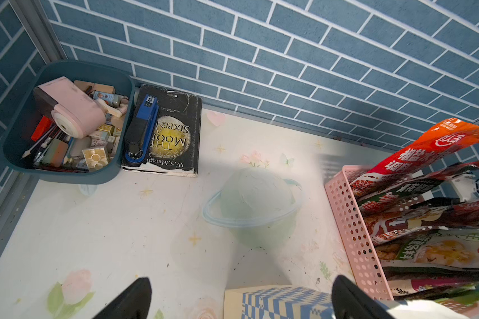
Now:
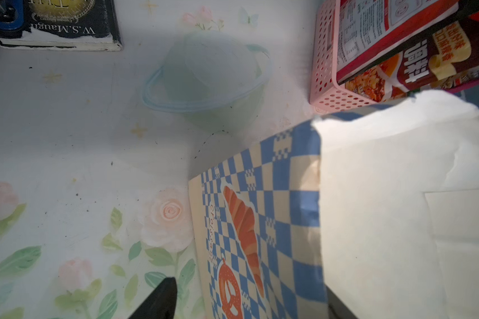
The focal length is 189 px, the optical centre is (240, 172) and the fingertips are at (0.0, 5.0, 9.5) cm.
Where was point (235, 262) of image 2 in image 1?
out of view
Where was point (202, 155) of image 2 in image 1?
[240, 267]
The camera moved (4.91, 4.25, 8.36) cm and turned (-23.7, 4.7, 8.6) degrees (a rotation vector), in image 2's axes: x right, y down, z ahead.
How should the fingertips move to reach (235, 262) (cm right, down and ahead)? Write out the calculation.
In image 1: out of view, so can't triangulate
Depth by eye ≈ 12.9 cm
Right of the camera ≈ -0.3 cm
Down from the camera ≈ 5.8 cm
Offset = (right, down, depth) - fingertips = (-0.3, 5.8, 12.9) - (0.0, 5.0, 9.5) = (-0.3, 0.8, 3.4) cm
If I closed now, would that point be between the fingertips? no
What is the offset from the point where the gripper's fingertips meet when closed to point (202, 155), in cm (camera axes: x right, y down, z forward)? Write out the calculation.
In image 1: (240, 267)
Lens distortion: small
With the camera's turn undone = (240, 267) rotated by (23.7, -4.7, -8.6) degrees = (232, 182)
Disparity in x = 232 - 202 = 30 px
Pixels from centre = 232 - 240 = -8 px
Depth = (focal length × move right - pixels from centre × move ahead) / disparity = (189 × 4.91 - (-8) × 8.36) / 30 = (927.99 - (-66.88)) / 30 = 994.87 / 30 = 33.2 cm
Right of the camera = (x - centre x) × depth / focal length = (202 - 240) × 33.2 / 189 = -6.7 cm
Down from the camera = (y - centre y) × depth / focal length = (155 - 172) × 33.2 / 189 = -3.0 cm
Offset = (right, down, depth) - fingertips = (-6.7, -3.0, 33.2) - (0.0, 5.0, 9.5) = (-6.7, -8.0, 23.7) cm
If I closed now, would that point be between the fingertips? no
